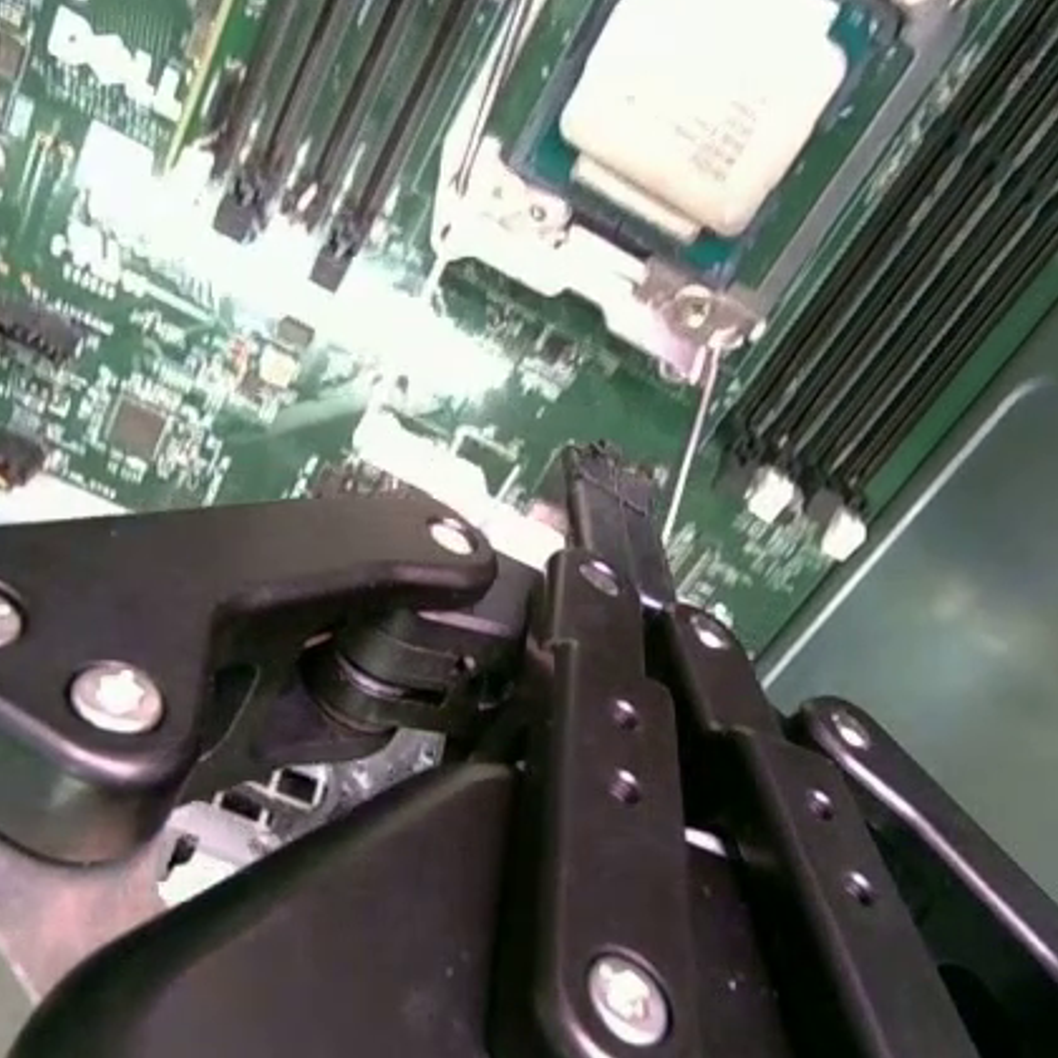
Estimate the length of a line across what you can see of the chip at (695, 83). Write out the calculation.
Physical size ≈ 4.3 cm
Endpoints: (604, 30), (804, 147)
Apparent size = sqrt((804 - 604)^2 + (147 - 30)^2) = 232 px
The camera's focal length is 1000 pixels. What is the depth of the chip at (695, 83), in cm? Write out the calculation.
Depth = focal length * physical size / apparent size = 1000 * 4.3 / 232 = 18.5 cm
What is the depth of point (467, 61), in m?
0.188
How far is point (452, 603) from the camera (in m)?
0.111
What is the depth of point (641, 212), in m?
0.197
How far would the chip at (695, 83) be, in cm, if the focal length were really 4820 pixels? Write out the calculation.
Depth = focal length * physical size / apparent size = 4820 * 4.3 / 232 = 89.3 cm
